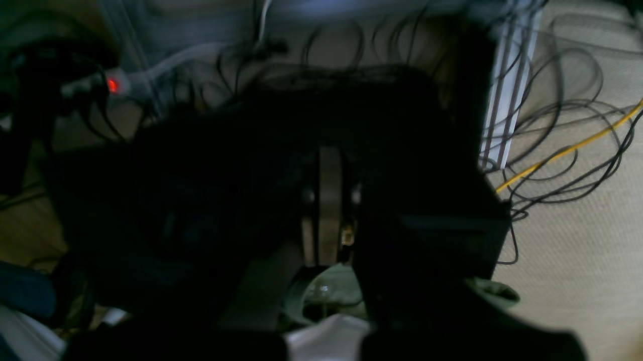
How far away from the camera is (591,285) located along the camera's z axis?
0.411 metres

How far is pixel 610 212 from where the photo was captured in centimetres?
35.0

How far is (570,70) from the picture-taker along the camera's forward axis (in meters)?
0.286
